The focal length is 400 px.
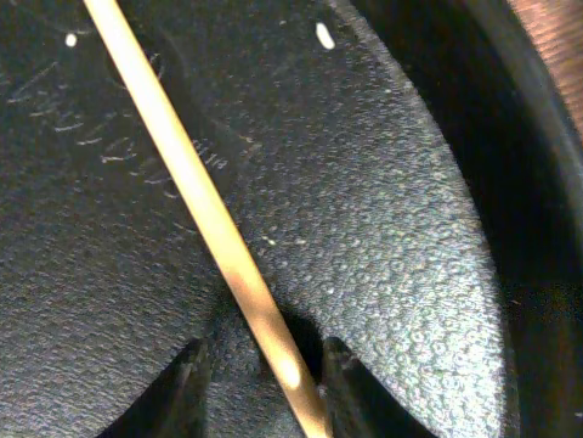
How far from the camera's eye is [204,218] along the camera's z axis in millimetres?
95

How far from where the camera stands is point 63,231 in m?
0.094

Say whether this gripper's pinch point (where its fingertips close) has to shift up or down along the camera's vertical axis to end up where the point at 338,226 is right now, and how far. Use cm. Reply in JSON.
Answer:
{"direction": "up", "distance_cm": 3.2}

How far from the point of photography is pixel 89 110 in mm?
93

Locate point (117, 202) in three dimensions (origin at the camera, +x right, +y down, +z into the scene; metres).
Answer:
(-0.043, -0.004, 0.095)

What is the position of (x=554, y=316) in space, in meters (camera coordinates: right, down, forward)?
(0.062, 0.023, 0.096)

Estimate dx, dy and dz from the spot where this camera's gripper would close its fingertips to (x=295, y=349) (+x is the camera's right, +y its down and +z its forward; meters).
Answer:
(0.007, -0.001, 0.003)

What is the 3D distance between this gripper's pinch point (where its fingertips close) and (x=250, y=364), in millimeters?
6

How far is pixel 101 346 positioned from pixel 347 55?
0.311ft

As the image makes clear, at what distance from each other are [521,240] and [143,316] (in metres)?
0.094

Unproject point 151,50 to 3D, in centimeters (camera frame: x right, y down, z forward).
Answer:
(-3.4, -4.1, 9.4)

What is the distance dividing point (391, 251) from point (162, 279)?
0.190ft

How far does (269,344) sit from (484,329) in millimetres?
56

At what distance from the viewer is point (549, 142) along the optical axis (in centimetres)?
8.6

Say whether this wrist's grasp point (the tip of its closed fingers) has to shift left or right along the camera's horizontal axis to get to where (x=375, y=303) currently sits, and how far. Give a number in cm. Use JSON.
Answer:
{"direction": "right", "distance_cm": 2.8}

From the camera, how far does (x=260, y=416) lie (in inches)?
3.93

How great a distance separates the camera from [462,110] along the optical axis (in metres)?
0.095

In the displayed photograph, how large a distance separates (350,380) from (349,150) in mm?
54

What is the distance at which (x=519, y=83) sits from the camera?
0.085 m

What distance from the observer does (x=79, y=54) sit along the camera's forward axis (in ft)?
0.303

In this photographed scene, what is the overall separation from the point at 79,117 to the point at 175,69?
0.086 ft

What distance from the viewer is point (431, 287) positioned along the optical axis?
10.2 centimetres
